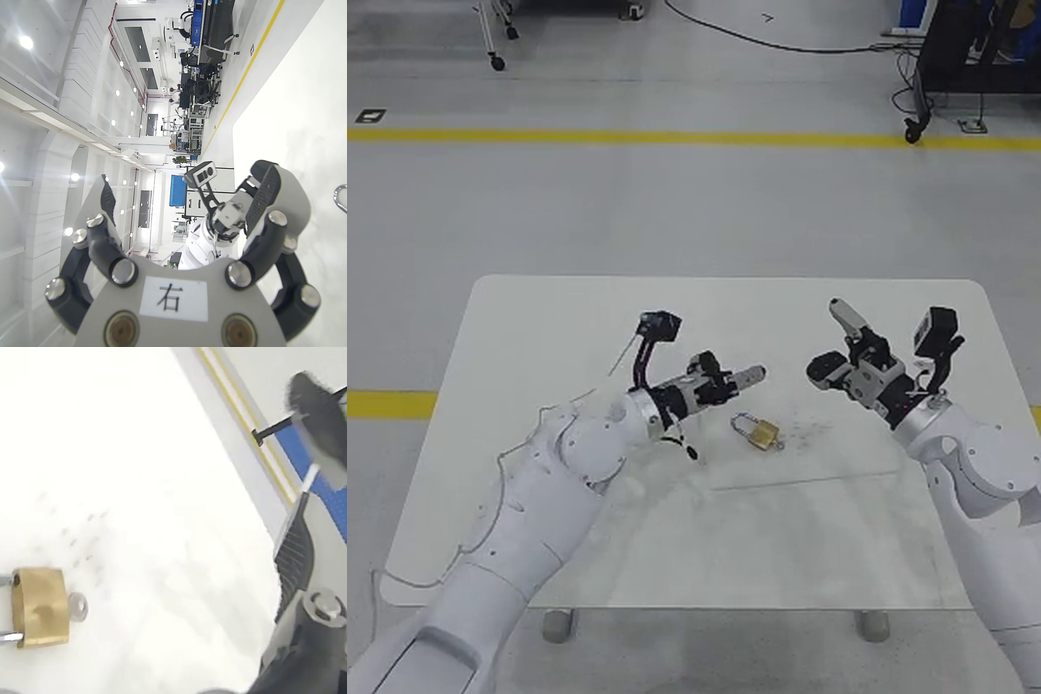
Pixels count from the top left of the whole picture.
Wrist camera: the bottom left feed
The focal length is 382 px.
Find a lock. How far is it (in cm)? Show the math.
Location: (40, 606)
Endpoints: (21, 568), (24, 648)
Size in pixels = √((24 − 21)² + (648 − 568)²) = 80 px
Actual size ≈ 4.4 cm
Depth = focal length × actual size / size in pixels = 382 × 4.4 / 80 = 21.0 cm
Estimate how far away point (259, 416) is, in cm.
313.3
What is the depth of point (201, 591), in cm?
38.6
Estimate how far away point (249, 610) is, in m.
0.455
